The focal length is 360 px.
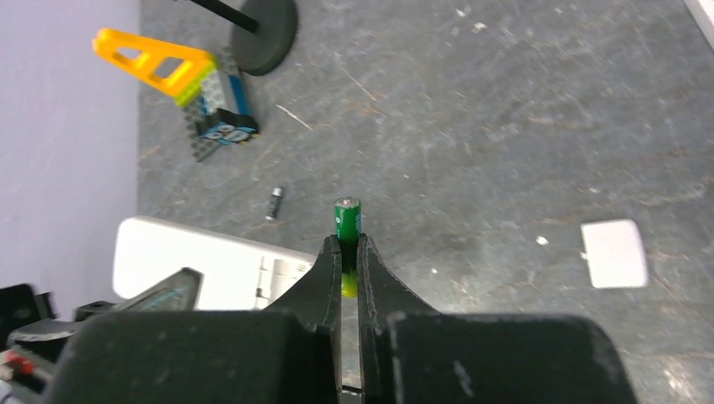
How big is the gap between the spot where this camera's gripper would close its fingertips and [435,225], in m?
0.215

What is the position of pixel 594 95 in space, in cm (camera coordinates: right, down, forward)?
(19.0, -8.5, 28.6)

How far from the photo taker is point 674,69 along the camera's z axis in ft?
0.858

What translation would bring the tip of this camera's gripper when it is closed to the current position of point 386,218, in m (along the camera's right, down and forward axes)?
(0.033, -0.001, 0.229)

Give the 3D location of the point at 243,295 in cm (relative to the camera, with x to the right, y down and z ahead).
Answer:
(-6.5, 5.4, 21.3)

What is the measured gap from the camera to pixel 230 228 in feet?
1.653

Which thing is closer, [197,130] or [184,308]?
[184,308]

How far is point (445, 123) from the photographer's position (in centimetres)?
35.0

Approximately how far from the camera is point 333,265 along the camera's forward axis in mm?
109

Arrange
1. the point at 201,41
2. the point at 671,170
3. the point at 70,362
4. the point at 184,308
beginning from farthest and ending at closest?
the point at 201,41
the point at 671,170
the point at 184,308
the point at 70,362

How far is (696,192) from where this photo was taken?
0.251 m

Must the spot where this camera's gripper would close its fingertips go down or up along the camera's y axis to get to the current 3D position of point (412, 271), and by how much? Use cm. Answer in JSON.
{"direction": "down", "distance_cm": 5.1}

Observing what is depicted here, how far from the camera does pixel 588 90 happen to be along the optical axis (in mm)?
289

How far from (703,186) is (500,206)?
134 millimetres

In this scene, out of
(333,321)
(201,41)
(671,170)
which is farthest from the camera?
(201,41)

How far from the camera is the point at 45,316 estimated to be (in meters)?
0.269

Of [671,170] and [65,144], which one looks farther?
[65,144]

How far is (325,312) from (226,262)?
6.16 inches

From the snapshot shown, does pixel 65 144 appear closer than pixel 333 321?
No

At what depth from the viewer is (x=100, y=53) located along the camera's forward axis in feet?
1.458

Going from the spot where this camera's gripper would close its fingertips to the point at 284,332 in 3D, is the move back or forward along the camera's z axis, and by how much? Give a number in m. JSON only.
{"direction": "back", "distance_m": 0.115}

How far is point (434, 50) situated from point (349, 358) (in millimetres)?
331

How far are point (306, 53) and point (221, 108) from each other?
0.125 m

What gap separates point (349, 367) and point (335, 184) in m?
0.316

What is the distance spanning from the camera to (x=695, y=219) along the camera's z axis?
25.1cm

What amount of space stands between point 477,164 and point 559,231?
0.088 metres

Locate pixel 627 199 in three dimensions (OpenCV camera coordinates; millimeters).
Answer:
(205, -3, 271)
